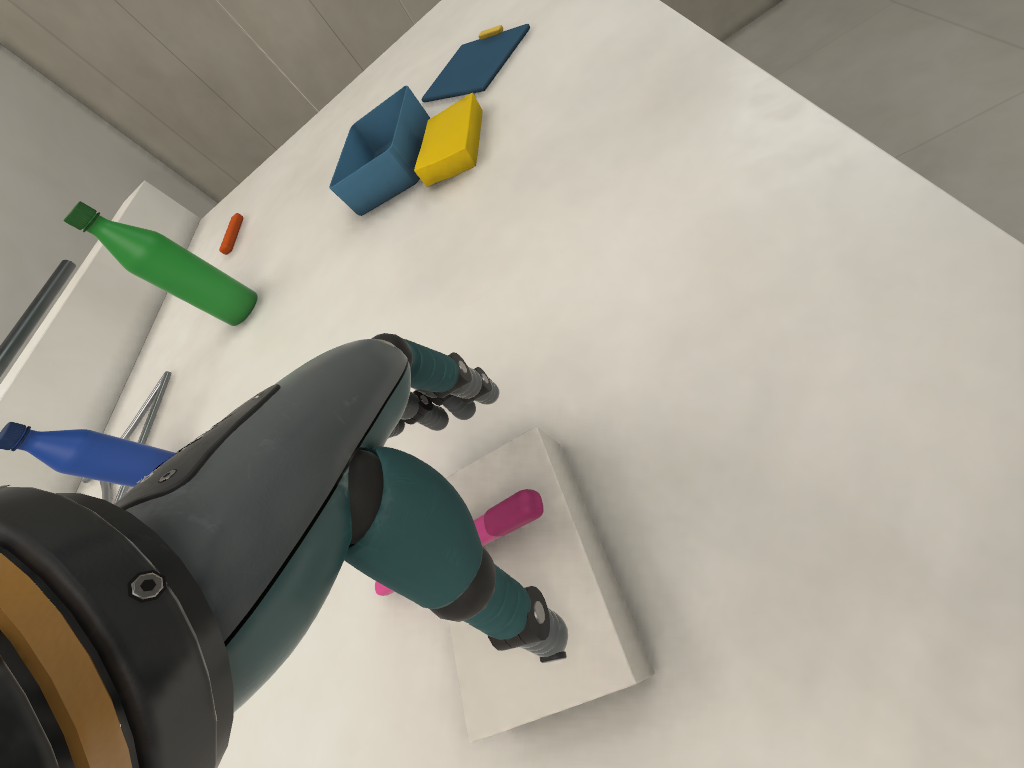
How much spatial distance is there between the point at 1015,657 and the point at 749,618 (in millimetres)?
81

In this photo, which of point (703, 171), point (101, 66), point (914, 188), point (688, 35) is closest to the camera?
point (914, 188)

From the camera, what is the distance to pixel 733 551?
0.196m

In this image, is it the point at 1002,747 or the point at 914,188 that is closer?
the point at 1002,747

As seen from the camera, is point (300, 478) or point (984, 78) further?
point (984, 78)

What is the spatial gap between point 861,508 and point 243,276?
2.986 ft

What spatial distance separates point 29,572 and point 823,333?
0.286 meters

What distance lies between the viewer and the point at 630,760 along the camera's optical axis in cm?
18.2

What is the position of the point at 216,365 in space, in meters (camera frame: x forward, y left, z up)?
(0.632, 0.462, 0.029)

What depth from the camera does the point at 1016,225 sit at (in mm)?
908

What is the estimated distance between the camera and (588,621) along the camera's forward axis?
0.183 m

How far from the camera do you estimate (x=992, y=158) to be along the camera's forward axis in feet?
3.248

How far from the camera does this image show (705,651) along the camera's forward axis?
185mm

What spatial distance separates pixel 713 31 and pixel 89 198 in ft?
7.866

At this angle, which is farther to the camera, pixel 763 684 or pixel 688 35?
pixel 688 35

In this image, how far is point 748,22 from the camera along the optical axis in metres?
1.644

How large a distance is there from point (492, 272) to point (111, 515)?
0.351m

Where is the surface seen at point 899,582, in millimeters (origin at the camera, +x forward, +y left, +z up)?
(164, -157, -80)

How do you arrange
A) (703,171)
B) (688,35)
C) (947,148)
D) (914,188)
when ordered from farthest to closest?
(947,148) > (688,35) > (703,171) > (914,188)

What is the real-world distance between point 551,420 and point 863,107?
1647 millimetres

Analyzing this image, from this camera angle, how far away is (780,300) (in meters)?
0.237

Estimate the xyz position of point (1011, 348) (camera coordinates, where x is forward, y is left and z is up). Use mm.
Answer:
(177, -219, 16)

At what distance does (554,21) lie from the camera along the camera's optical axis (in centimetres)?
55.6
